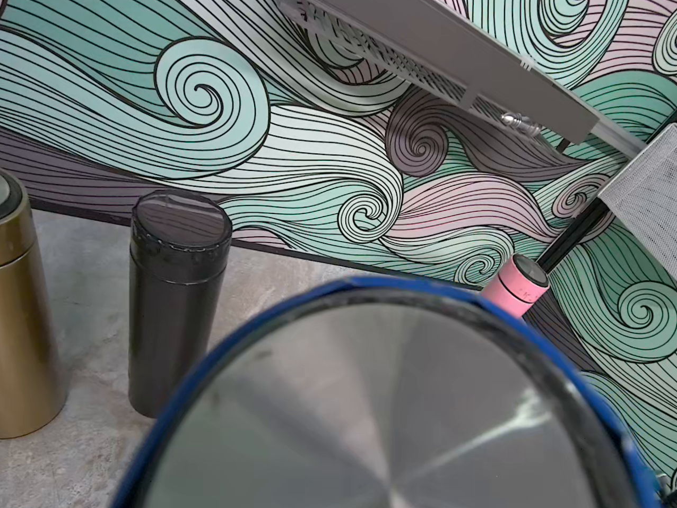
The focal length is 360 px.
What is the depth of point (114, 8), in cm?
38.4
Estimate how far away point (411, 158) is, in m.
0.609
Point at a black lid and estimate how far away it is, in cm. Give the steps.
Location: (183, 229)
Edge pixels: (178, 282), (184, 191)
Apparent size = √((184 − 178)² + (282 − 191)²) = 91 px
Physical size ≈ 6.6 cm
Depth = focal length × physical size ÷ apparent size = 360 × 6.6 ÷ 91 = 26.1 cm
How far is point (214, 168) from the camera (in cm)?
53.0
